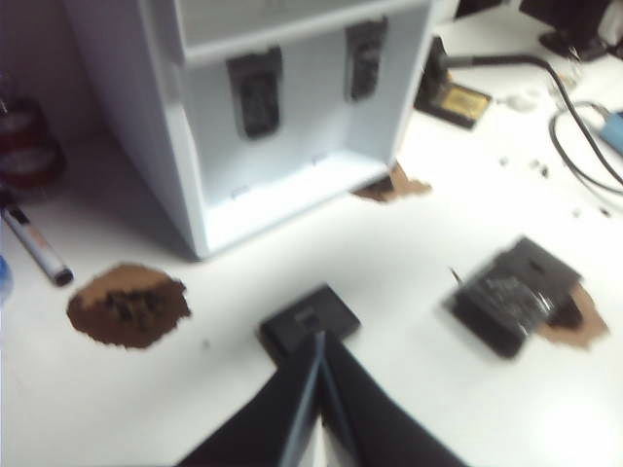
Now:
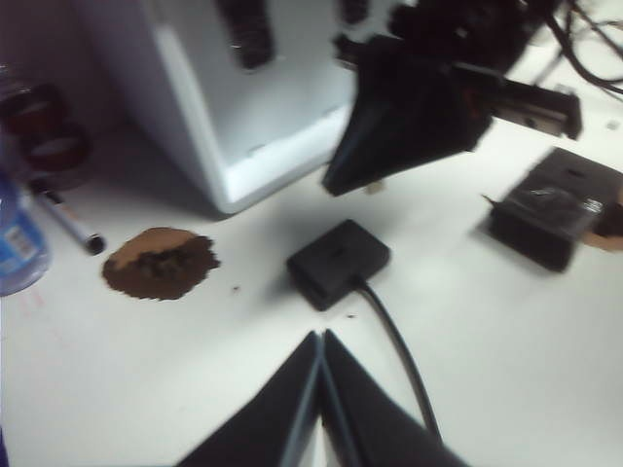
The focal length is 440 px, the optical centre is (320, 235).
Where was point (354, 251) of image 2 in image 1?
[327, 322]
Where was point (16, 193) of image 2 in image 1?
out of view
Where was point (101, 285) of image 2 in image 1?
[65, 324]
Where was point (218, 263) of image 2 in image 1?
[190, 312]
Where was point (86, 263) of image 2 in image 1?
[49, 296]
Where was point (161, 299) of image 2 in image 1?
[127, 346]
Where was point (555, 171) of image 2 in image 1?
[518, 262]
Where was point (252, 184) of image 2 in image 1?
[231, 231]
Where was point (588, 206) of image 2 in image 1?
[541, 302]
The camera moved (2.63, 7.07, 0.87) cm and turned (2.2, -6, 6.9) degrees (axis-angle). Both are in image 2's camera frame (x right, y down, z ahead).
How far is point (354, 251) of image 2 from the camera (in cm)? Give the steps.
In image 1: (327, 322)
Lens distortion: small
With the camera's turn undone = (327, 322) rotated by (-2.2, 6, -6.9) degrees = (385, 336)
Parallax in y = 336 - 251 = 85 px
Pixels from centre = 336 - 235 = 101 px
Depth = (focal length * move down - pixels from centre * move ahead) / parallax = (440 * 7.07 - 101 * 0.87) / 85 = (3110.8 - 87.87) / 85 = 3022.93 / 85 = 35.6 cm
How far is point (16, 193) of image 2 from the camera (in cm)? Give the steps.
In image 1: out of view, so can't triangulate
Estimated depth: about 39.5 cm
